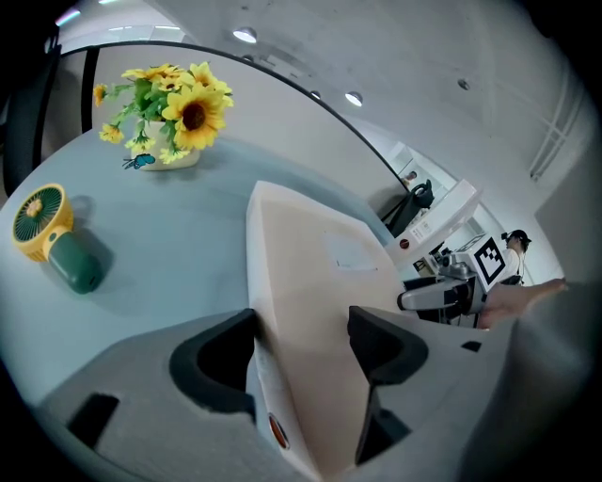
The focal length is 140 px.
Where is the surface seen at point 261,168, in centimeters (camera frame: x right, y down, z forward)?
(-10.2, -18.4, 34.2)

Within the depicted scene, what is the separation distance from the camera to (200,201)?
17.3cm

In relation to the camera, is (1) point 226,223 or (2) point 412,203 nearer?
(1) point 226,223

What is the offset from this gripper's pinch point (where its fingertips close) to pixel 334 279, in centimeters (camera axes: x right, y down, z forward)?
(2.1, -1.9, 0.4)

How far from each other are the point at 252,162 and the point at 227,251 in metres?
0.29

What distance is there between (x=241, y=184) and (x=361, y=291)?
26.0 centimetres

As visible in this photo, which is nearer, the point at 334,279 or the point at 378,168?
the point at 334,279

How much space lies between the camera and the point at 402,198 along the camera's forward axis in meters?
0.96

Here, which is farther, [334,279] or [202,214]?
[202,214]

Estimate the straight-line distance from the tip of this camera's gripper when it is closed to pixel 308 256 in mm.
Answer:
39

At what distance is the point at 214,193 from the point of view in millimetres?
198

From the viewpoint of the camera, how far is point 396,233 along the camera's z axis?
0.94 meters

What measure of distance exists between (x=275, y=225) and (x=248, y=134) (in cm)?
47.0

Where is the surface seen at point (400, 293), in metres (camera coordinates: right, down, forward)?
(0.133, 0.073, 0.157)

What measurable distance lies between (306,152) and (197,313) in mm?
603

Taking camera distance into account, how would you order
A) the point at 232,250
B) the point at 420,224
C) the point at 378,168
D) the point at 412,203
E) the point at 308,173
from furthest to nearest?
1. the point at 412,203
2. the point at 378,168
3. the point at 308,173
4. the point at 420,224
5. the point at 232,250

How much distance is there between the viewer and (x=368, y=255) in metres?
0.15

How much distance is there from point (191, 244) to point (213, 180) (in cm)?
14.0

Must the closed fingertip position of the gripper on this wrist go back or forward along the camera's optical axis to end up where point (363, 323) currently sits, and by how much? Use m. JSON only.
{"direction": "back", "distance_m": 0.042}

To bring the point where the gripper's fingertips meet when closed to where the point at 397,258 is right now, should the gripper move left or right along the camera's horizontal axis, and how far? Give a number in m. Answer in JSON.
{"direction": "right", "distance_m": 0.250}

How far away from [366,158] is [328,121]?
0.937 feet

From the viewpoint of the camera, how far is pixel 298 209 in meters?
0.14

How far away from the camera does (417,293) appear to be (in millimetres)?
141

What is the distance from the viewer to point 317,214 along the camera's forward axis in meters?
0.15

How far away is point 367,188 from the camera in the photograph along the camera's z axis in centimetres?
78.7

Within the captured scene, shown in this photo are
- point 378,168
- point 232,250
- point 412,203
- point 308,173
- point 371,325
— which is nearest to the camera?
point 371,325

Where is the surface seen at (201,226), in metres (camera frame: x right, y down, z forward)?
(-0.120, -0.014, 0.152)
